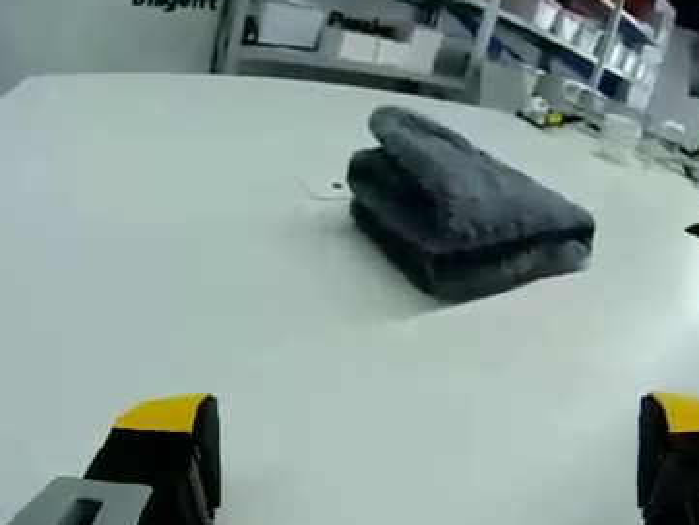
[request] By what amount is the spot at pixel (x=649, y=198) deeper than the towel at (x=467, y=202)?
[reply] 17.2 inches
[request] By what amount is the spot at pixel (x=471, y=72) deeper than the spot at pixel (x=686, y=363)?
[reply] 81.6 inches
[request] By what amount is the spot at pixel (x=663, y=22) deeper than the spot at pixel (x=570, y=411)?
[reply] 117.9 inches
